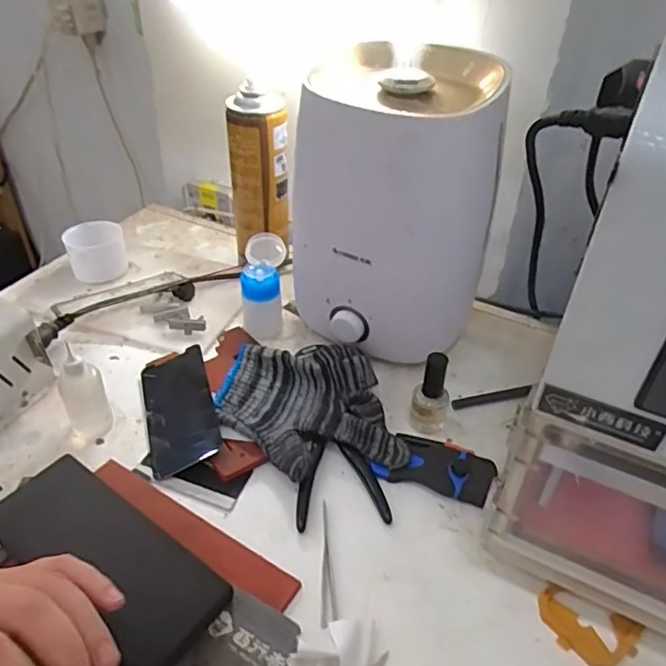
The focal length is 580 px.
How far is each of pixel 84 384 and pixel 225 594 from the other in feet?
0.714

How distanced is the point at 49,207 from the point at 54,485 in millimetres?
1112

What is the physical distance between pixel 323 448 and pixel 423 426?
0.093 meters

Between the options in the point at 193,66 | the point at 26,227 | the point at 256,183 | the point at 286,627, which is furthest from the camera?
the point at 26,227

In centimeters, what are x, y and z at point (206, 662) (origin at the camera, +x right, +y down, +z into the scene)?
(-8.0, 20.7, 36.2)

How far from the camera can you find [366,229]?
492 millimetres

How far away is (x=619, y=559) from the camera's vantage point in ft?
1.256

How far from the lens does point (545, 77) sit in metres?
0.521

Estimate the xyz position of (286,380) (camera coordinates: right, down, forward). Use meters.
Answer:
(-0.044, 0.044, 0.543)

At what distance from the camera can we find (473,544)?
43.9 cm

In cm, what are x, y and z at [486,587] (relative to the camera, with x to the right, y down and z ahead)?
(11.0, 18.3, 41.3)

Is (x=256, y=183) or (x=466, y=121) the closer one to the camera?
(x=466, y=121)

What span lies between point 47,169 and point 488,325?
1089 millimetres

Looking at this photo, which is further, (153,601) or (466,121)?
(466,121)

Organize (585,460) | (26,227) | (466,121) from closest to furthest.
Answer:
(585,460)
(466,121)
(26,227)

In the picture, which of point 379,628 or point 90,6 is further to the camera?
point 90,6

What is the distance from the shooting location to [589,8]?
1.880ft

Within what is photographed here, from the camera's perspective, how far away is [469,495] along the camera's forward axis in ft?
1.520

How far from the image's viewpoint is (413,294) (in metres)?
0.537

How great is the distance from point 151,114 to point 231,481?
2.547ft

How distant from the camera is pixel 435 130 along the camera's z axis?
1.396 feet

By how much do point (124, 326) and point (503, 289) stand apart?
1.409 ft

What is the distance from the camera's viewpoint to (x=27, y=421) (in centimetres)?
52.3
